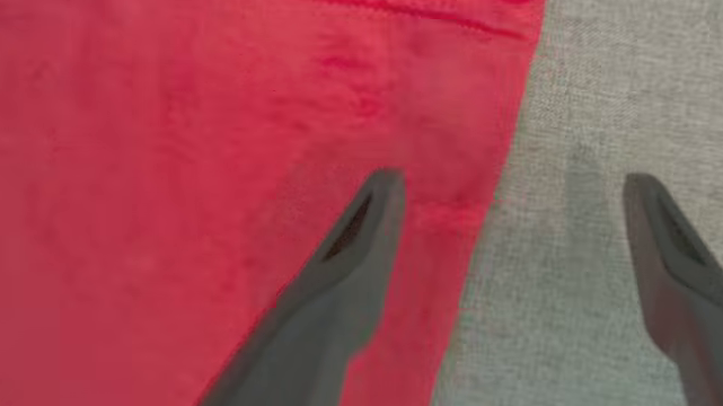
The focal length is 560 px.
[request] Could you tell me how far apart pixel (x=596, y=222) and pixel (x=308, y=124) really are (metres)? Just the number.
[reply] 0.090
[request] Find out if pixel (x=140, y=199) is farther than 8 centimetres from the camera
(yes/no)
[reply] Yes
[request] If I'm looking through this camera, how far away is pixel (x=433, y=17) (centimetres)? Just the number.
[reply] 16.0
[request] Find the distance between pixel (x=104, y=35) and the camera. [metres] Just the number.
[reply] 0.176
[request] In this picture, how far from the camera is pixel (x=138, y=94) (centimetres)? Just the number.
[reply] 17.5
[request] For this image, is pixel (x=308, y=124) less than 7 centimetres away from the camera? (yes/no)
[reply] No
